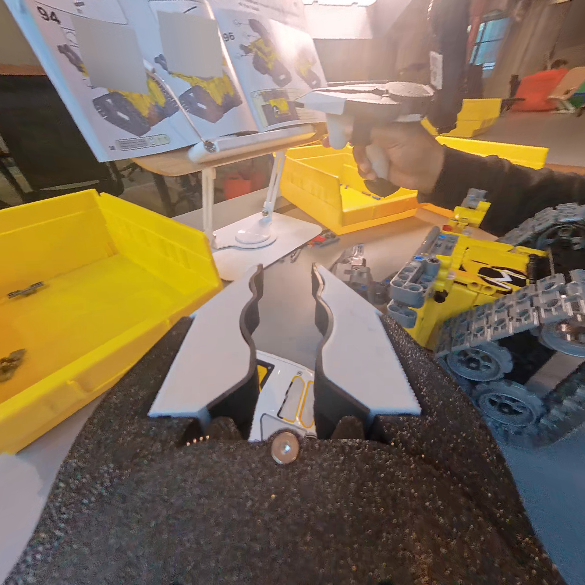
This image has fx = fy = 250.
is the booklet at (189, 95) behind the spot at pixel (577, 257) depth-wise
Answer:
Yep.
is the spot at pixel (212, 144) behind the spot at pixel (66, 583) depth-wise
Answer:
Yep.
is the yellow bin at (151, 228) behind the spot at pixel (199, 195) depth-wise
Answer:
Nope.
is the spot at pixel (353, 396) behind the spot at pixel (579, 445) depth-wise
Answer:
Nope.
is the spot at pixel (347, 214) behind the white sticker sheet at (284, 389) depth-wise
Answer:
Yep.
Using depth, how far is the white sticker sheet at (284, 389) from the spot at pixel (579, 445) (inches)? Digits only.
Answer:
8.5
